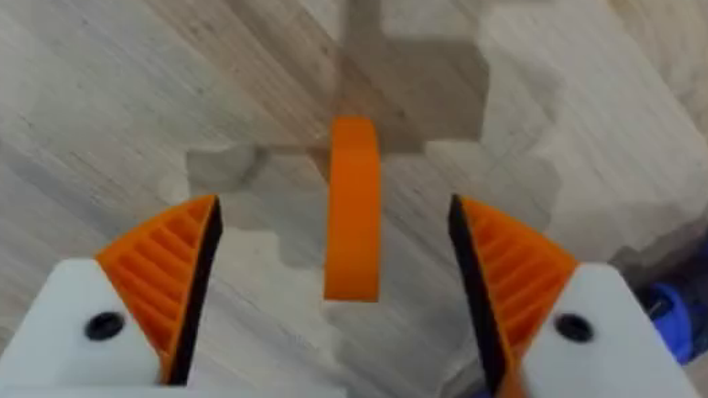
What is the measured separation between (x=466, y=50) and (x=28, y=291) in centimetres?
27.0

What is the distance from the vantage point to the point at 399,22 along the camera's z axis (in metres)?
0.219

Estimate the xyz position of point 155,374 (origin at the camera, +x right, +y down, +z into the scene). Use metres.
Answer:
(-0.053, 0.047, 0.128)

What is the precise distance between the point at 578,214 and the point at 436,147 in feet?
0.283

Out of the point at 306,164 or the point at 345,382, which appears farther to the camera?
the point at 345,382

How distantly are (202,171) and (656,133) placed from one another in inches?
8.82

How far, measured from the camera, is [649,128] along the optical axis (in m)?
0.245

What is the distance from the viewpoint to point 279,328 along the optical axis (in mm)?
291

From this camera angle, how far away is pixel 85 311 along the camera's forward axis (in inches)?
5.67

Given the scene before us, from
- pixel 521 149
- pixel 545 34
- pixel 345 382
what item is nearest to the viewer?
pixel 545 34

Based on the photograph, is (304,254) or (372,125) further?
(304,254)

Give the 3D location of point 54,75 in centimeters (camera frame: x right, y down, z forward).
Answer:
(-13.9, -5.7, 22.2)

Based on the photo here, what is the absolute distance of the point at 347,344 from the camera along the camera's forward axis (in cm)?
29.8

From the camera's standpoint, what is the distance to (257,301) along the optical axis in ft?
0.923

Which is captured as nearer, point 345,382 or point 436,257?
point 436,257

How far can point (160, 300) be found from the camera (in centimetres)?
15.8

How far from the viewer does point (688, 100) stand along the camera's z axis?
239 mm

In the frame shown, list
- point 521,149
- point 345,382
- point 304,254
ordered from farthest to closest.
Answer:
point 345,382, point 304,254, point 521,149

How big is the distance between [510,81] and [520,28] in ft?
0.076

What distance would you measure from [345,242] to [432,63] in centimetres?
10.2

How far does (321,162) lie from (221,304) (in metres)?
0.106

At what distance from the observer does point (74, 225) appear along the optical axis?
25.6 centimetres

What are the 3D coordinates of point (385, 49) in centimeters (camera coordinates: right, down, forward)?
(1.4, -6.8, 22.4)
